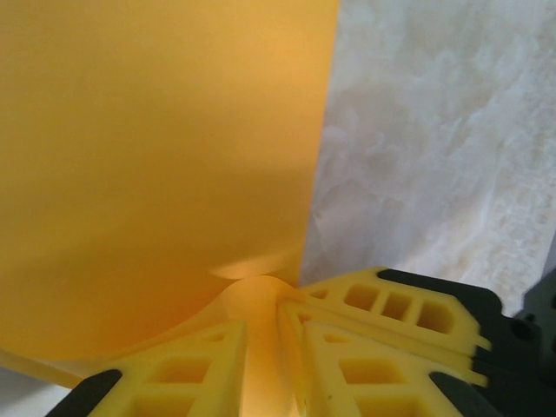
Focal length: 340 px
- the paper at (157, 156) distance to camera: 9 cm
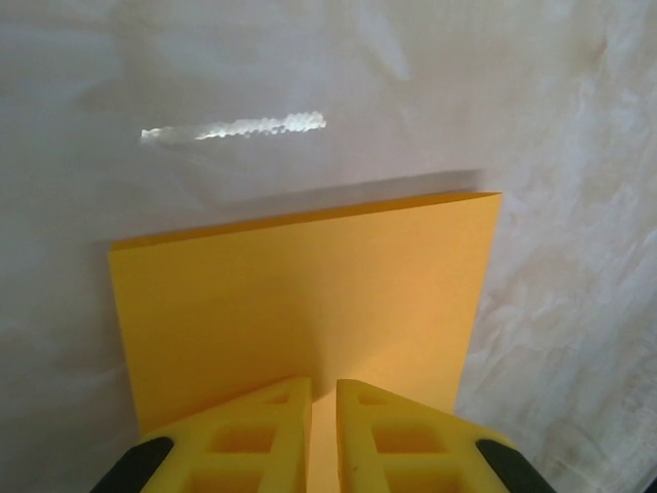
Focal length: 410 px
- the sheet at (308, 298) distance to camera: 8 cm
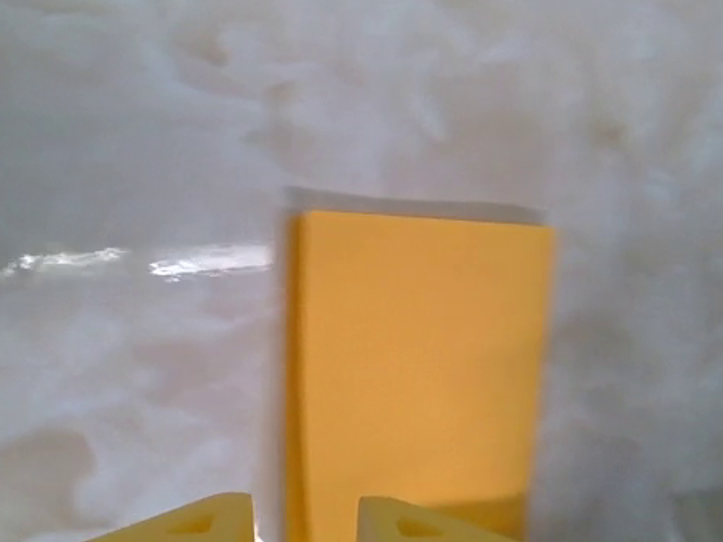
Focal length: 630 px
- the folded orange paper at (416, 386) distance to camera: 19 cm
